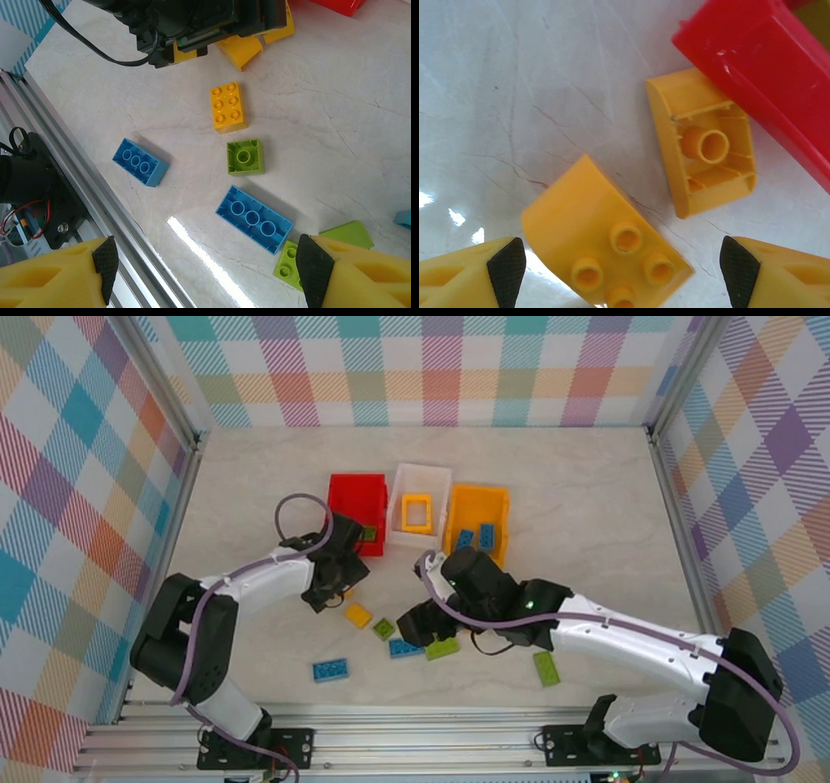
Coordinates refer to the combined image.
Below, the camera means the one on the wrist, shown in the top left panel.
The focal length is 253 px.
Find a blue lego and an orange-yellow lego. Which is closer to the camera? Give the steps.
Blue lego: at (254, 218), depth: about 22.7 cm
Orange-yellow lego: at (227, 107), depth: about 26.4 cm
Comparison: 22.7 < 26.4
Closer: blue lego
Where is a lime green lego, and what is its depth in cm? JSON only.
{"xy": [245, 156], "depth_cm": 24.7}
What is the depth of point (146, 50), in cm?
21.8
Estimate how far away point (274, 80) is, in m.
0.269
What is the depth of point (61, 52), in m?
0.446
